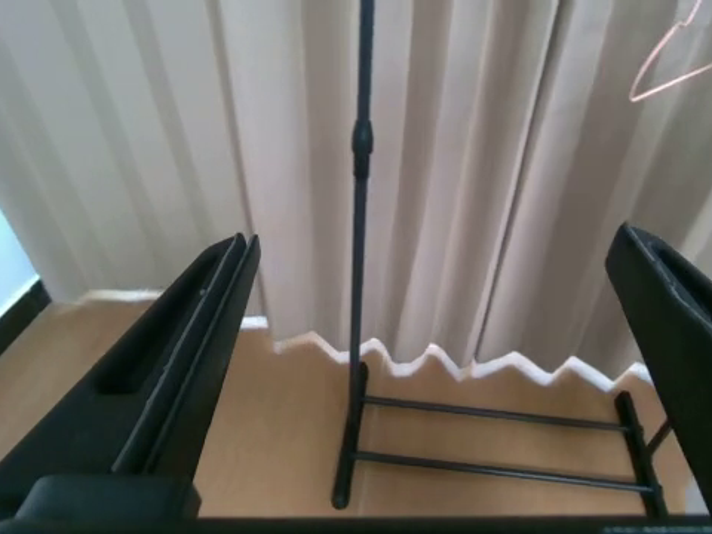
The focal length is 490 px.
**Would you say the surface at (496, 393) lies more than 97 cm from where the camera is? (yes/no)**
yes

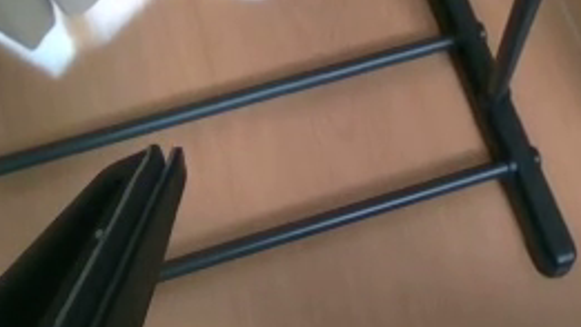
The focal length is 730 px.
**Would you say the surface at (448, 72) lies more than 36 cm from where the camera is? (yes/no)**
yes

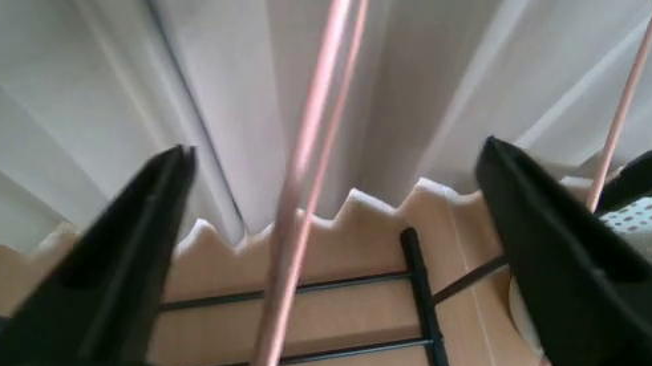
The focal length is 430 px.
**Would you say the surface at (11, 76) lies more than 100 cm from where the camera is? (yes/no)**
no

